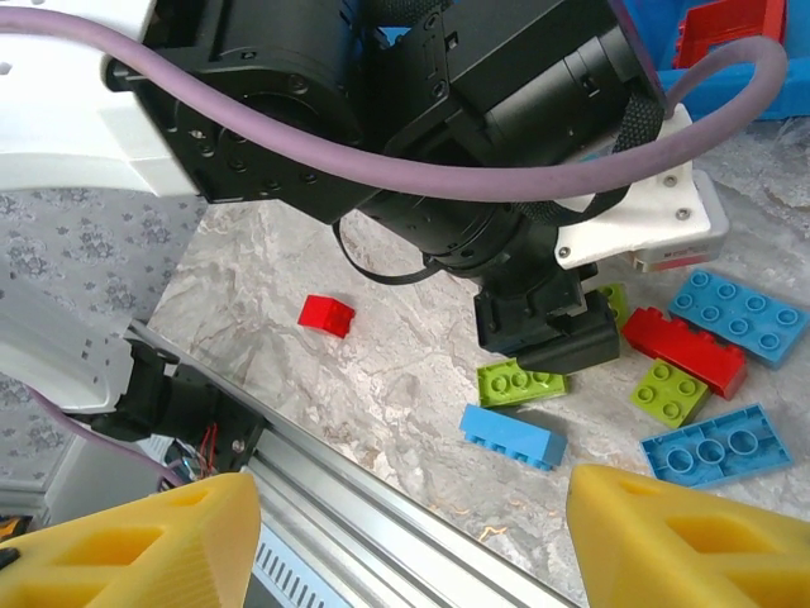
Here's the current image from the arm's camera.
Operator: Forward gap along the tool axis between gripper tips and the red lego at (662, 338) (cm)?
Robot: 18.1 centimeters.
Operator: State the lateral offset of the red lego at (662, 338) with respect to the gripper tips. (in cm)
Robot: Right by 14.9 centimeters.
